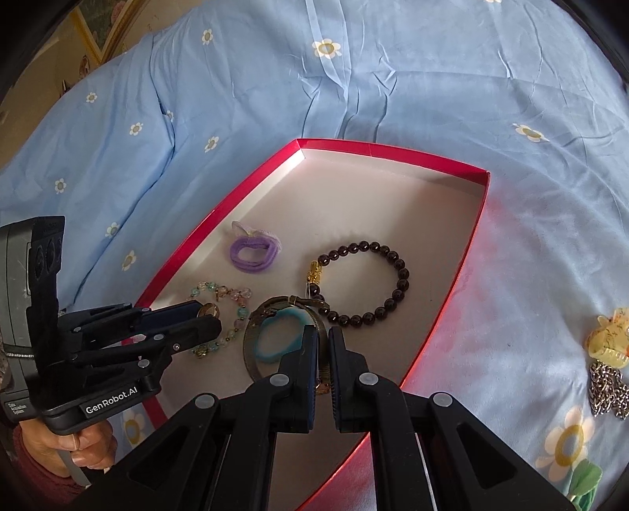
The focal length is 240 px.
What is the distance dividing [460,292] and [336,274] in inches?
3.29

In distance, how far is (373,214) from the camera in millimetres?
186

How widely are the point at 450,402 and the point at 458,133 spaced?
0.256 metres

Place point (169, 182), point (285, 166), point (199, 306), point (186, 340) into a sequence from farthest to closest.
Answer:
point (169, 182) → point (285, 166) → point (199, 306) → point (186, 340)

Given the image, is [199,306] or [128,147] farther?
[128,147]

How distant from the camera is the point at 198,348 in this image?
16.0cm

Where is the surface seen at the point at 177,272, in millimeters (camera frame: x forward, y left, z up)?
(204, 137, -3)

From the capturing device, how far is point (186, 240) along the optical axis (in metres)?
0.204

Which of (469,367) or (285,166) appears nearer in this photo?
(469,367)

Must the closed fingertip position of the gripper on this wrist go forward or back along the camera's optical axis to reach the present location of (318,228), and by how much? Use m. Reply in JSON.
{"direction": "forward", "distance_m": 0.066}

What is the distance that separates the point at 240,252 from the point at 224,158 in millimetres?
290

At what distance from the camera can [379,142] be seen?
236mm

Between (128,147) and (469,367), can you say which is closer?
(469,367)

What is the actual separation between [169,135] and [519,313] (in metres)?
0.833

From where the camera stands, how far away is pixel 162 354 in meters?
0.109

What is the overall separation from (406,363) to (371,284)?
55 millimetres

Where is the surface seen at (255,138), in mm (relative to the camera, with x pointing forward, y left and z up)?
(390, 119, 241)

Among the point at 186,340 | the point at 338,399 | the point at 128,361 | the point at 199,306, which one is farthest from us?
the point at 199,306

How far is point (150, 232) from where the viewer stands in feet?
1.182

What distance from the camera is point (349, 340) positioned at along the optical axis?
137 millimetres

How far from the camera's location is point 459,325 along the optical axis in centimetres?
11.9

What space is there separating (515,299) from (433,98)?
0.963 ft

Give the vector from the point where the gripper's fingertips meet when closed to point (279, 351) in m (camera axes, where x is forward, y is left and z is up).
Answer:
(0.013, 0.026, -0.014)

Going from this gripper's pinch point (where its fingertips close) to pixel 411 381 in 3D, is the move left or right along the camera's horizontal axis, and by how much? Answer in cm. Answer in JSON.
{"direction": "right", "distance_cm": 4.7}

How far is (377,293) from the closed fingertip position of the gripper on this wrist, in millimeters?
45

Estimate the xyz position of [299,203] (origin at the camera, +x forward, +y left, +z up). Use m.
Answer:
(0.222, 0.019, 0.063)

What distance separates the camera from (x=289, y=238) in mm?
200
